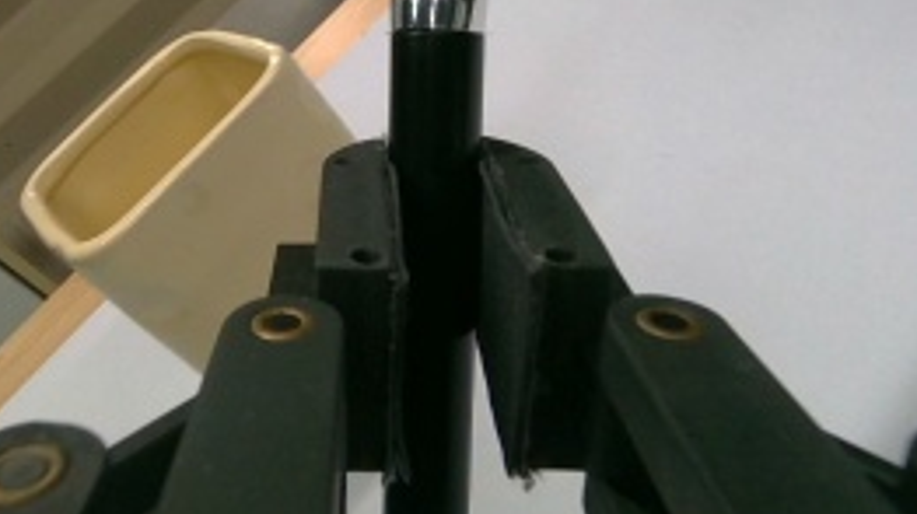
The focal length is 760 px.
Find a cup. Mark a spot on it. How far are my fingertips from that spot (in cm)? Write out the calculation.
Where the fingertips would meet: pixel (419, 209), depth ≈ 11.4 cm
Cup: pixel (166, 201), depth ≈ 18.9 cm
Forward = object depth − fingertip depth = 18.9 − 11.4 = 7.5 cm
Right of the fingertips ≈ -5.7 cm
Down from the fingertips ≈ 0.3 cm
Total distance = √(forward² + right² + down²) = √(7.5² + (-5.7)² + 0.3²) = 9.4 cm
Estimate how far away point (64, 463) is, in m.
0.06
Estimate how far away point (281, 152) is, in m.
0.20
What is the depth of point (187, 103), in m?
0.26
